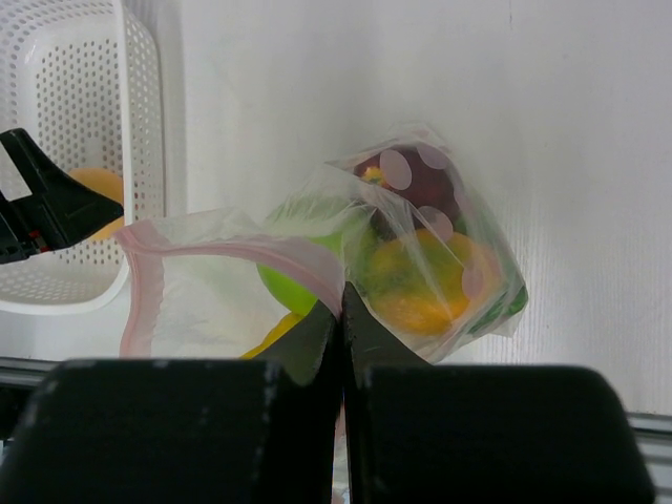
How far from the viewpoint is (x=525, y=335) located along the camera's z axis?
16.06 inches

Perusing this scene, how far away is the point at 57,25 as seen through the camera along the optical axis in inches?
19.94

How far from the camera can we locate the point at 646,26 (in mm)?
376

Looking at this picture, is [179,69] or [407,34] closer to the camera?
[407,34]

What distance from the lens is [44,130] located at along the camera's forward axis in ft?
1.715

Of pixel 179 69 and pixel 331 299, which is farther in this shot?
pixel 179 69

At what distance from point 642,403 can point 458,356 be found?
17.8 cm

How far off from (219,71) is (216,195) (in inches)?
5.49

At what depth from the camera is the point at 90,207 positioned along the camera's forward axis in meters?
0.393

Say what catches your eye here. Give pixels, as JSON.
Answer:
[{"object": "pink zipper", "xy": [240, 249]}]

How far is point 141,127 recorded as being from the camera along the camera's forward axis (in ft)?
1.412

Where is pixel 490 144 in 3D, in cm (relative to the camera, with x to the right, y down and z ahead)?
(15.3, -9.4, 40.7)

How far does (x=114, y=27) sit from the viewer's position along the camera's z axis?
49.2cm

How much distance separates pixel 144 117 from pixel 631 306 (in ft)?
1.714

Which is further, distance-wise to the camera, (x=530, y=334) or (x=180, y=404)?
(x=530, y=334)

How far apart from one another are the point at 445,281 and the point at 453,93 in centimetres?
23.8

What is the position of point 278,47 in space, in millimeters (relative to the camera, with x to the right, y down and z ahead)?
(-62, -210, 457)

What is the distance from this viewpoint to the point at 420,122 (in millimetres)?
422
